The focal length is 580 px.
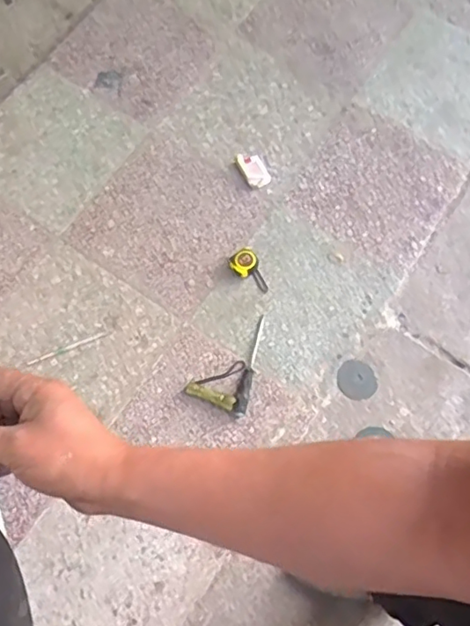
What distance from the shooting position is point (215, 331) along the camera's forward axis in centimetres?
141.6

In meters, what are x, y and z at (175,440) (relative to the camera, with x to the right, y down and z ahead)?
(-0.137, 0.294, 1.334)

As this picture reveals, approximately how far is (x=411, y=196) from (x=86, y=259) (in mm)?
859

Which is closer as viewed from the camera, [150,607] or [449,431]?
[150,607]

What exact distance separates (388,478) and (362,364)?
3.427 ft

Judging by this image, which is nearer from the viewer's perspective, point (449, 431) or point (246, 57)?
point (449, 431)

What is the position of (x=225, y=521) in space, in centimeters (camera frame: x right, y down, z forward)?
(-0.6, 14.5, 40.1)

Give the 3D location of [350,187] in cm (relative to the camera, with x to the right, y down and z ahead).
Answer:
(30.5, -33.1, 154.4)

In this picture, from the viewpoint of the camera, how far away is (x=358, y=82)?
65.62 inches

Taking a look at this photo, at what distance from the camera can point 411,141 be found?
1604mm

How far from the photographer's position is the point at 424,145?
160.2 cm

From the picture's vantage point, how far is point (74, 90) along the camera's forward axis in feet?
5.392

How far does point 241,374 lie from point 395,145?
0.770 metres

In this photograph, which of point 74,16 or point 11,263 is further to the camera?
point 74,16

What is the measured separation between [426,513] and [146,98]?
152.6cm

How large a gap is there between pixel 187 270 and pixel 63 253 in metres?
0.319

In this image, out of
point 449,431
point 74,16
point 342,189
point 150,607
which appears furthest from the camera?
point 74,16

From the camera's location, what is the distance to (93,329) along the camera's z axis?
141.0cm

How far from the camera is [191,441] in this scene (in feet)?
4.391

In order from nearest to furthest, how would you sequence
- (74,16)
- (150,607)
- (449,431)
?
(150,607) → (449,431) → (74,16)

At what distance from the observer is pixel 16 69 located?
1.680 m

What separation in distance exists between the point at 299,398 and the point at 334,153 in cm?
68.5

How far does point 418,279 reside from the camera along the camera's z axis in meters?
1.468
